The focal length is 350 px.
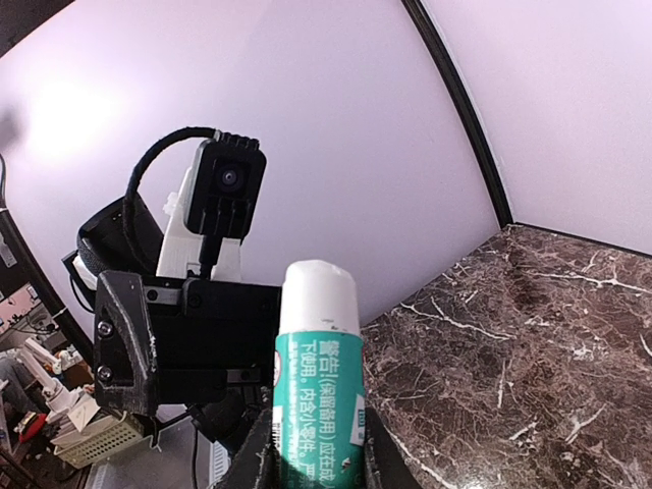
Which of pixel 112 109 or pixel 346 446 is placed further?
pixel 112 109

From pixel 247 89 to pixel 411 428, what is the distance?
0.646 metres

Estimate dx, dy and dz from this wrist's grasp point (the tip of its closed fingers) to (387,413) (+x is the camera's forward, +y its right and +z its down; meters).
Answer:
(0.386, 0.107, 0.202)

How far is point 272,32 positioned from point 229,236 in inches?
23.45

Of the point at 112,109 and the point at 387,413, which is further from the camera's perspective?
the point at 112,109

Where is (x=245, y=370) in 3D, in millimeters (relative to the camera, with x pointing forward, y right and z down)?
(194, -42, 74)

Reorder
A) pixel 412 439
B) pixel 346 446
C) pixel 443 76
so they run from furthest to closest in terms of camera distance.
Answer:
1. pixel 443 76
2. pixel 412 439
3. pixel 346 446

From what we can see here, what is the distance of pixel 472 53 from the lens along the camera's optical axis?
2.051 ft

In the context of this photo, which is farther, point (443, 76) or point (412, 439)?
point (443, 76)

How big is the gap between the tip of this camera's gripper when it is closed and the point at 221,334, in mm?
105

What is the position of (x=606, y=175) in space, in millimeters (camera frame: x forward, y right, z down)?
(464, 516, -123)

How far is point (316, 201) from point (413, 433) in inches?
18.11

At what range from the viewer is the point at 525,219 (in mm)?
757

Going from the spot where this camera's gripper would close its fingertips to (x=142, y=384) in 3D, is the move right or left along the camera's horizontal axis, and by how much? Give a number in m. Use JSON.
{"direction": "left", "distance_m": 0.056}

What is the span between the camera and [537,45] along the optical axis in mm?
460

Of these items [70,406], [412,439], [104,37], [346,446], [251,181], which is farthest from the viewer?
[70,406]

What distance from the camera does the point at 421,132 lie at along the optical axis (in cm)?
73.2

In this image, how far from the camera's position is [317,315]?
0.083m

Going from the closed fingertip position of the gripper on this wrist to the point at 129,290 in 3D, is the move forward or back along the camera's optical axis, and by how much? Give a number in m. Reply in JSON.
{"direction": "forward", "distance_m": 0.040}

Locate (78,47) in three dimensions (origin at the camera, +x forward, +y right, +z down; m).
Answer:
(0.509, -0.476, -0.396)

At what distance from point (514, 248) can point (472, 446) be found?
1.542ft

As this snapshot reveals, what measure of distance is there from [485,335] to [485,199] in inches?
16.84

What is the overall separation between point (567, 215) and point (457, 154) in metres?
0.297

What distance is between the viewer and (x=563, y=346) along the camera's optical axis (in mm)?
399

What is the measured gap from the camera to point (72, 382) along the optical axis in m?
1.046

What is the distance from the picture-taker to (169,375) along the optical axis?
16.3 cm

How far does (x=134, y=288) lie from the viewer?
13.6cm
